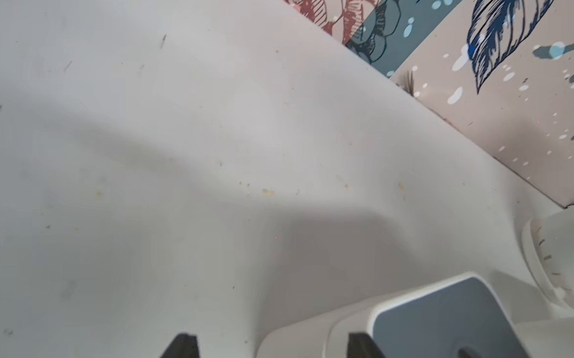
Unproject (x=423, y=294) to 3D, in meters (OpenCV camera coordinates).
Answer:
(0.064, 0.051, 0.161)

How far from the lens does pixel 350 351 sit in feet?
0.327

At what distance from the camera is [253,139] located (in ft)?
0.836

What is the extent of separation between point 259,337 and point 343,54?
0.311m

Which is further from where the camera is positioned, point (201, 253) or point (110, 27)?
point (110, 27)

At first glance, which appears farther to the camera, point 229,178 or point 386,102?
point 386,102

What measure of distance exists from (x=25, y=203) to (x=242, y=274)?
11.9 centimetres

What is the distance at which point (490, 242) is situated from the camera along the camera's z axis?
1.388 ft

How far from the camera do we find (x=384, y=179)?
0.339 meters

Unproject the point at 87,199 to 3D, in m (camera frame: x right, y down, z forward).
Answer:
(-0.105, 0.010, 0.169)

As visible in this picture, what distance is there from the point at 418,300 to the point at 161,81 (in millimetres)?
200

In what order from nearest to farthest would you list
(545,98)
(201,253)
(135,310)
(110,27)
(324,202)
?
1. (135,310)
2. (201,253)
3. (110,27)
4. (324,202)
5. (545,98)

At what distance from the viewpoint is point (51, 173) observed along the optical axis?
16.4 cm

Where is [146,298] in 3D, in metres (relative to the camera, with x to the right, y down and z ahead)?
(-0.072, 0.057, 0.169)

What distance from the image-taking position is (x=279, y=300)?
21.5 centimetres

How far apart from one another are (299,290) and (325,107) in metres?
0.173

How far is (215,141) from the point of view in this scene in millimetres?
232

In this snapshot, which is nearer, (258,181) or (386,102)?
(258,181)

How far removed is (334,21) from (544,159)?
0.503m

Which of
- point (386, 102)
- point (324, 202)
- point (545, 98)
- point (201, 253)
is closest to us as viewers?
point (201, 253)

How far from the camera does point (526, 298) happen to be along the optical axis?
0.420m

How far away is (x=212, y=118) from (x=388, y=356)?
17.6 cm

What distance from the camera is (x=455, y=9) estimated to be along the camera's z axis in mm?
411
